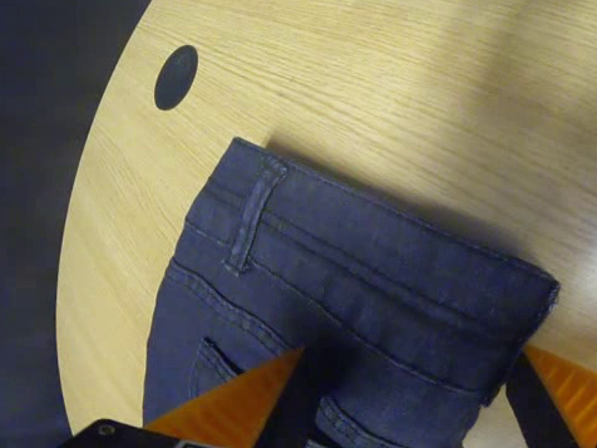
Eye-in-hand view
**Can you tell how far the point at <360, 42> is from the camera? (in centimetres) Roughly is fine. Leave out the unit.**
19

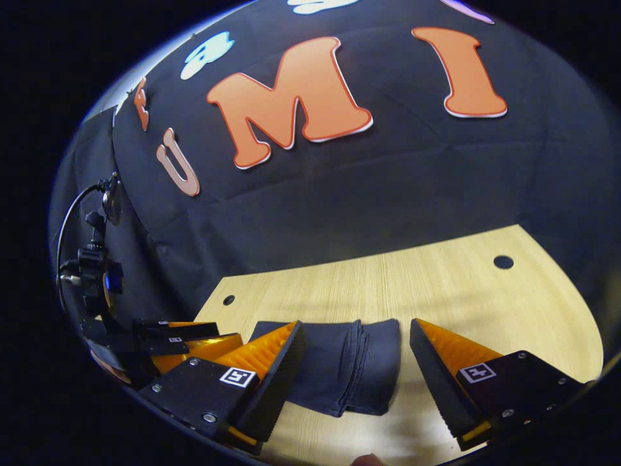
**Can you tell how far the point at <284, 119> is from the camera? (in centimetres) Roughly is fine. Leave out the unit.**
39

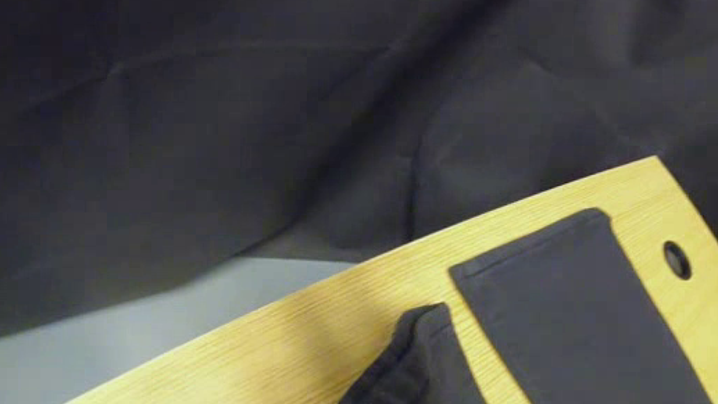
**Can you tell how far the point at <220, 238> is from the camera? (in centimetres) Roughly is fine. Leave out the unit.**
92

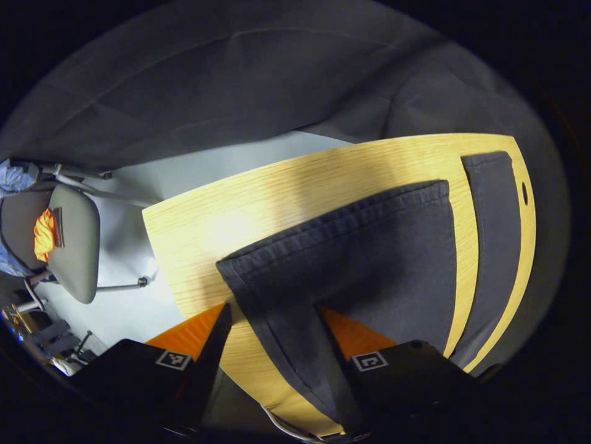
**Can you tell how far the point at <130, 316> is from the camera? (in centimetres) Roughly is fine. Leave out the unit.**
76

